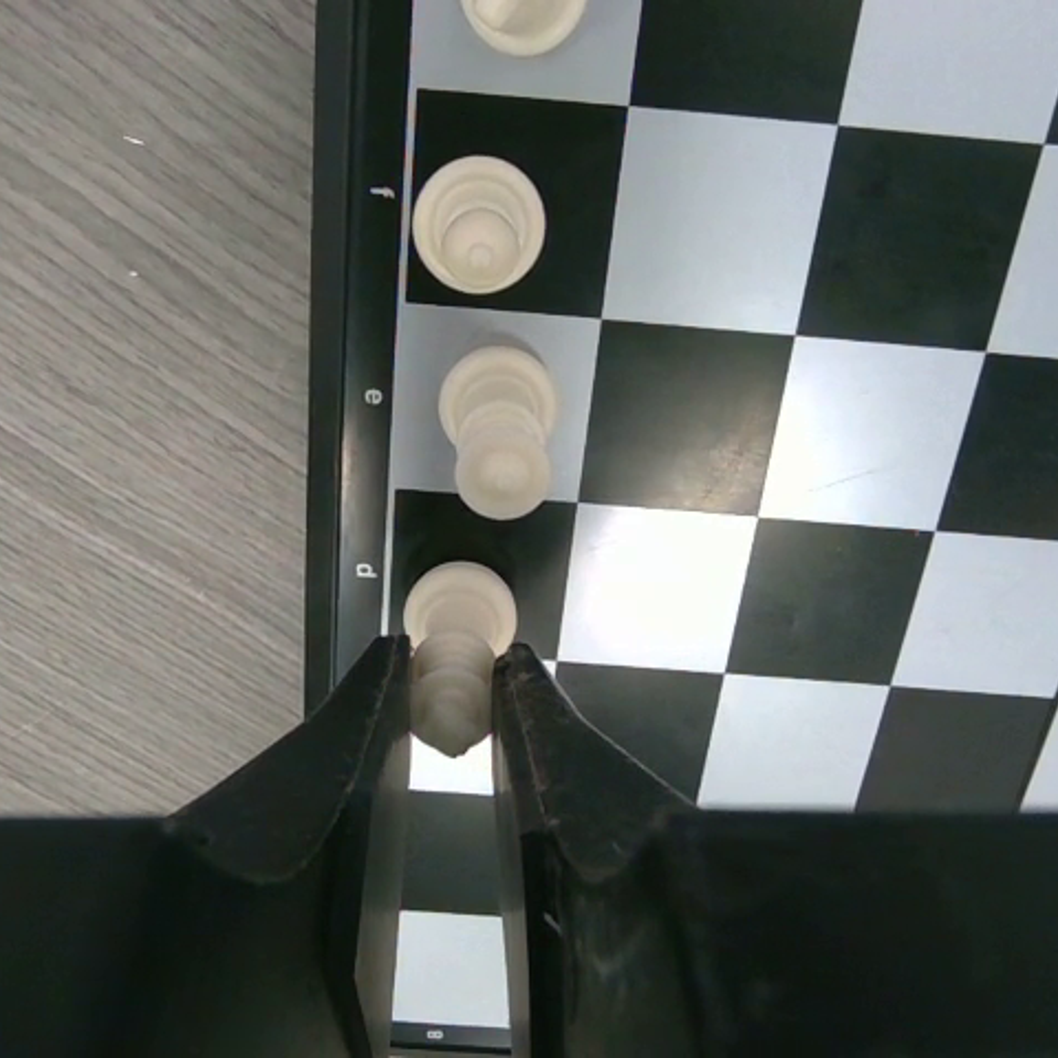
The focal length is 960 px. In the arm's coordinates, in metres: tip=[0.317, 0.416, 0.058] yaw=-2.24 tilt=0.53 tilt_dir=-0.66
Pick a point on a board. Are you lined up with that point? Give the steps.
Board: pixel (962, 556)
Spot straight below the gripper: (447, 656)
Offset right in the image ≈ 0.090 m
Offset up in the image ≈ 0.007 m
Image right, in the arm's axes = (cos(yaw), sin(yaw)) = (cos(-2.24), sin(-2.24)) = (-0.620, -0.784)
Image up, in the arm's axes = (-sin(yaw), cos(yaw)) = (0.784, -0.620)
Move = offset right * image right + offset up * image up = 0.090 * (-0.620, -0.784) + 0.007 * (0.784, -0.620) = (-0.050, -0.075) m
New position = tip + move = (0.317, 0.416) + (-0.050, -0.075) = (0.267, 0.341) m
Distance to move = sqrt((-0.050)^2 + (-0.075)^2) = 0.090 m
Lined up (within 0.02 m)? 0.090 >= 0.02, so no
